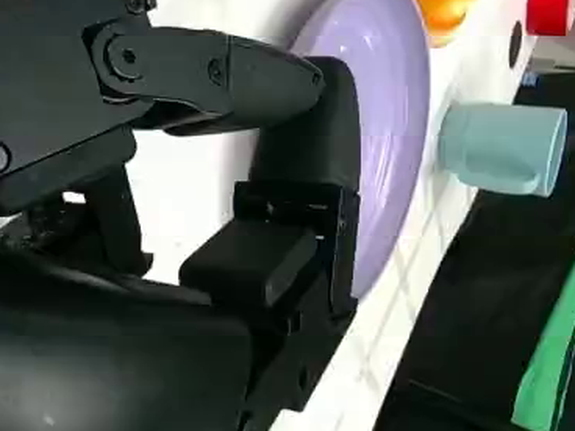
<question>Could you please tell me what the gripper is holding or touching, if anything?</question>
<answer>The gripper appears to be at the edge of a purple plate, with its fingers around the rim.</answer>
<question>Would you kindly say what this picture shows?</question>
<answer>A black robotic gripper reaches over a purple plate on a white surface, with a pale teal mug and a few other colourful items nearby.</answer>
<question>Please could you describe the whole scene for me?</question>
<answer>A black gripper fills much of the left side and overlaps a light purple plate on a white surface with faint grid lines. A pale teal mug sits to the right, with part of an orange item and a red item near the top. Beyond the white surface is a dark area, with something bright green at the right edge.</answer>
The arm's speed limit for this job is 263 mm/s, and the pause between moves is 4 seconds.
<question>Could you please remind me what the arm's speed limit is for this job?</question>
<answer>The arm's speed limit for this job is 263 mm/s.</answer>
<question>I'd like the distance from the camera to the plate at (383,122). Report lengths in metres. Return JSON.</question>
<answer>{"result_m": 0.412}</answer>
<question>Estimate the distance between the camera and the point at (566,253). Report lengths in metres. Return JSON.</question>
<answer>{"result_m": 0.975}</answer>
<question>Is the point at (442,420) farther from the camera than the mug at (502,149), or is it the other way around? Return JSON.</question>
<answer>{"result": "point at (442,420)"}</answer>
